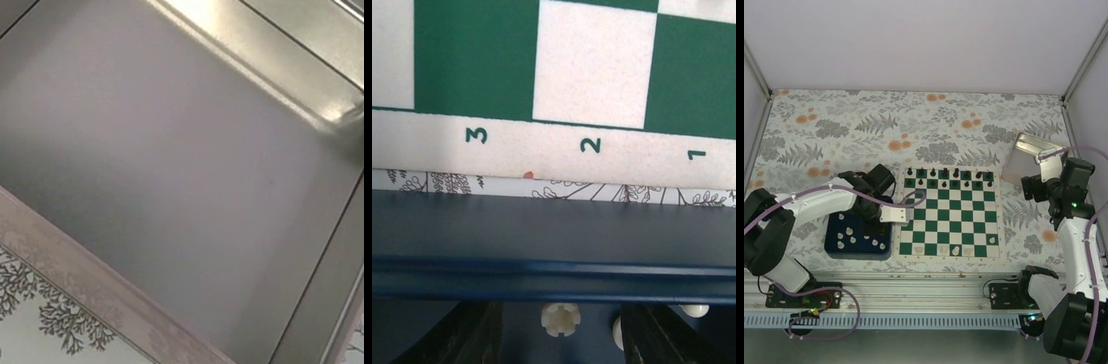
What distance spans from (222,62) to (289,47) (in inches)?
1.60

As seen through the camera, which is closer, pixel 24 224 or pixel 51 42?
pixel 24 224

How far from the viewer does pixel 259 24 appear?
32.1cm

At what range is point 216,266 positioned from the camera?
0.27m

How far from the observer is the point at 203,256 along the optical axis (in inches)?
10.75

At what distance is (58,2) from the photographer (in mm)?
288

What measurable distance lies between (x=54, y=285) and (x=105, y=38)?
125 mm

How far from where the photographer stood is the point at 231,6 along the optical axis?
12.54 inches

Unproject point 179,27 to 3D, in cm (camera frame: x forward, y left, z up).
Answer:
(30.9, 0.2, 8.2)

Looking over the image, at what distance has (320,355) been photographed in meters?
0.23

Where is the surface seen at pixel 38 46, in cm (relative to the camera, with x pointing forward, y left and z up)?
(27.6, 6.9, 6.5)

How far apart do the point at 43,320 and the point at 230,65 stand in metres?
0.16

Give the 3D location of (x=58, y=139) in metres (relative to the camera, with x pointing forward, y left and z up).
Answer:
(0.266, 0.056, 0.020)

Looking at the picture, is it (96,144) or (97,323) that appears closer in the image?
(97,323)

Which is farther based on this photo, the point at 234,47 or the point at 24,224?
the point at 234,47

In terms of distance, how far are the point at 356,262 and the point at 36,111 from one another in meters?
0.15

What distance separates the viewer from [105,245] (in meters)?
0.26

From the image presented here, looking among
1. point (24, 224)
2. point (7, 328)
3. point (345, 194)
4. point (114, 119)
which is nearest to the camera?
point (24, 224)

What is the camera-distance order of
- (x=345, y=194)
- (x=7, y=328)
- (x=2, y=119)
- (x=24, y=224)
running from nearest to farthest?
(x=24, y=224)
(x=7, y=328)
(x=2, y=119)
(x=345, y=194)

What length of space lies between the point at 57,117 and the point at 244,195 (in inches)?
3.79

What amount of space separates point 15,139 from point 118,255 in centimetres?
6.8

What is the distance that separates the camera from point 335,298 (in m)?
0.25

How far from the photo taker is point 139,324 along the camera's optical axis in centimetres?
22.5
